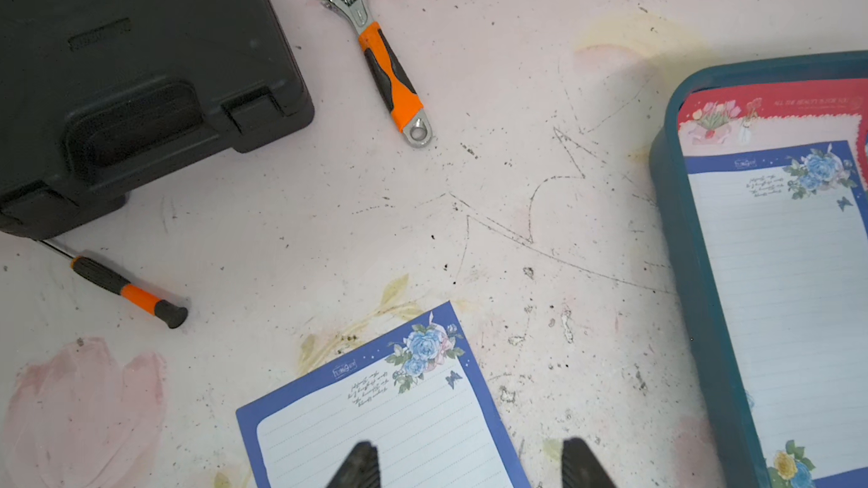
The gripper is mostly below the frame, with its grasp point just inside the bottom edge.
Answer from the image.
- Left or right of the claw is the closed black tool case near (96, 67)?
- Going by the photo, left.
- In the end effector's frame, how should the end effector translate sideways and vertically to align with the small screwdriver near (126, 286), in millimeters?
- To center the small screwdriver near (126, 286) on the tool axis, the gripper moves 253 mm to the left and 91 mm down.
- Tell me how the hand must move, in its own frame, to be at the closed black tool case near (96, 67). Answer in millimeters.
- It's 266 mm to the left, 45 mm up and 255 mm forward.
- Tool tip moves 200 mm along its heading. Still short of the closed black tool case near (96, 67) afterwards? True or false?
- true
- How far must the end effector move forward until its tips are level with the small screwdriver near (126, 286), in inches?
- 7.8 in ahead.
